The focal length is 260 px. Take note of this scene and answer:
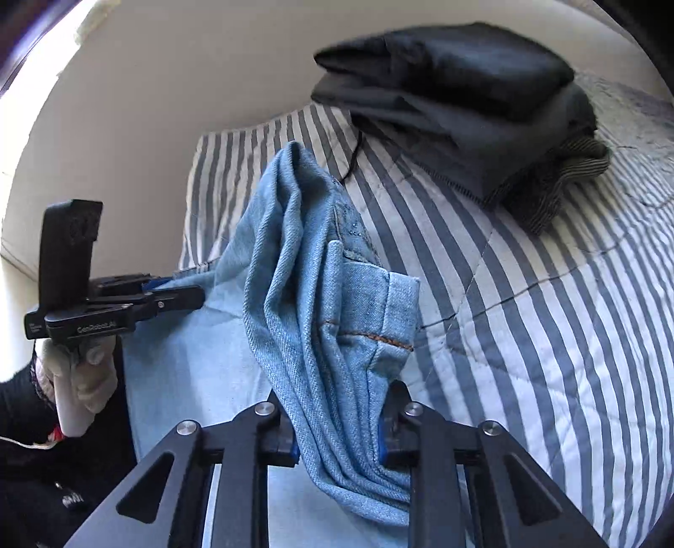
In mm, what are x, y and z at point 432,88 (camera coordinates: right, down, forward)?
(67, -141, 135)

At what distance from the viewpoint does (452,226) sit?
184 millimetres

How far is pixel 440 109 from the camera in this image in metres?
0.14

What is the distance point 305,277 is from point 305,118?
0.39 m

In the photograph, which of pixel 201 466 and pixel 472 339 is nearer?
pixel 201 466

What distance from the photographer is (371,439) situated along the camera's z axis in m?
0.08

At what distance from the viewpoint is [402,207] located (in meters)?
0.21

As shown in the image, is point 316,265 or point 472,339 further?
point 472,339

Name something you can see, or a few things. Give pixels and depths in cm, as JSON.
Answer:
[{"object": "pants", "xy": [320, 274], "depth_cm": 9.2}]

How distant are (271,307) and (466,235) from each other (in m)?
0.16

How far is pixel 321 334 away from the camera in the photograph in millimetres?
87

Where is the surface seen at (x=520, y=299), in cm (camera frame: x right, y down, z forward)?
(12.2, 0.7, 14.3)

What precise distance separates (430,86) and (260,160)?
271 mm

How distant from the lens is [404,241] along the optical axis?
0.19 meters

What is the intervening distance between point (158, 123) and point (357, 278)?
0.56 m

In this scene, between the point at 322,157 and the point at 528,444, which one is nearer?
the point at 528,444

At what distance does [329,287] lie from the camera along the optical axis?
0.296 feet

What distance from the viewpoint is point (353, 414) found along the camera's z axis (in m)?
0.08
